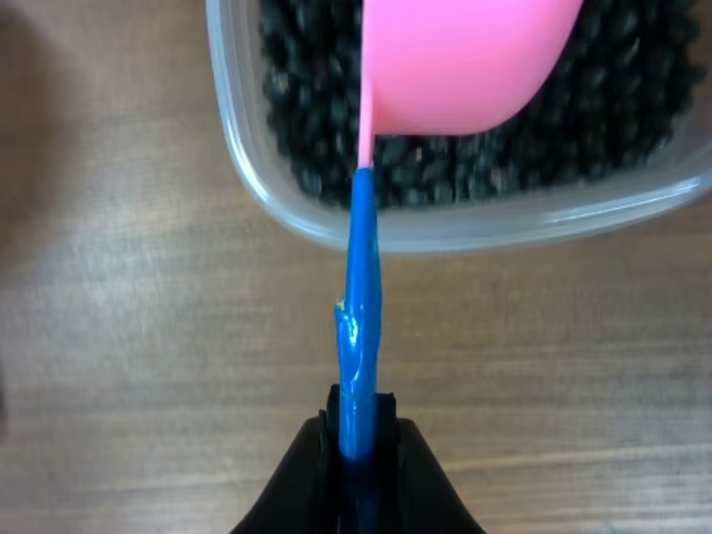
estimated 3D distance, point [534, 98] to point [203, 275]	157 millimeters
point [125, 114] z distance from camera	222 millimeters
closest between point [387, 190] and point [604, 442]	point [387, 190]
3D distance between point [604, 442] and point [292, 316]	147 millimeters
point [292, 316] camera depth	219 millimeters
